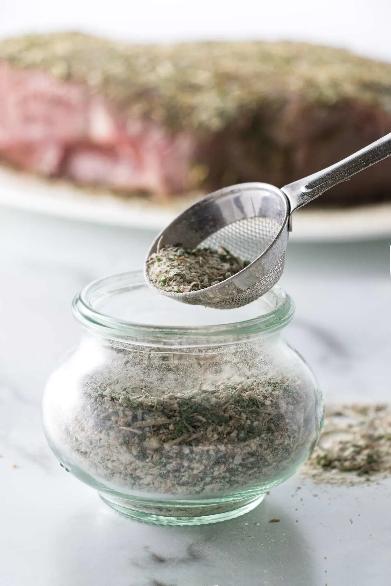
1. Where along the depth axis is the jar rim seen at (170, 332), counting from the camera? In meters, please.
0.338 m
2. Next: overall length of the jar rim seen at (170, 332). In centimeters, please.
6.7 cm
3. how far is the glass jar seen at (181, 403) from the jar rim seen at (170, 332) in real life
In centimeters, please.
2.2 cm
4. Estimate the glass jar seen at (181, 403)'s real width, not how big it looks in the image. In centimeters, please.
8.4 cm
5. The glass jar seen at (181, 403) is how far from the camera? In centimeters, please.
33.5 cm
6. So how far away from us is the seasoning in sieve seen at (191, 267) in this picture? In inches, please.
15.0 in
